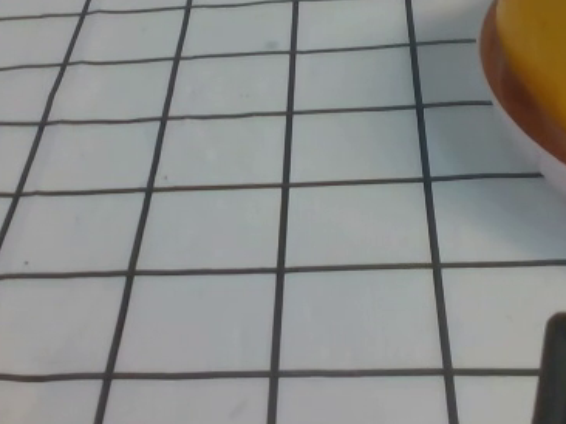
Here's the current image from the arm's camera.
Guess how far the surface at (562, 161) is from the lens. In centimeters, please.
~28.5 centimeters

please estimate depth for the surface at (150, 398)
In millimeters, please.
~267 millimeters

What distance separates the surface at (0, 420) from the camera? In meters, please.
~0.267 meters

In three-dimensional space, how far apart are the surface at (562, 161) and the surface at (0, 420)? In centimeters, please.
~18.2 centimeters

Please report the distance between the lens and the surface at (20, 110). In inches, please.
~14.8 inches

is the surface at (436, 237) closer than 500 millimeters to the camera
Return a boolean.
true

